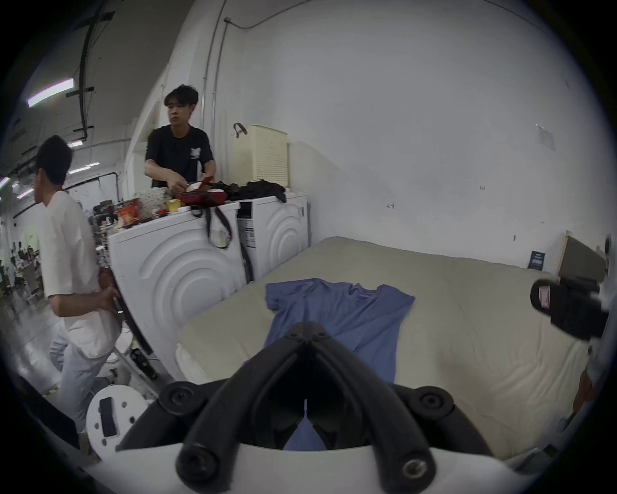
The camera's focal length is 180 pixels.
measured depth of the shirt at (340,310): 56.7 cm.
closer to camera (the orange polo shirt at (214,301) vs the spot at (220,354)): Not in this picture.
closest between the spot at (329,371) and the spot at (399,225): The spot at (329,371).
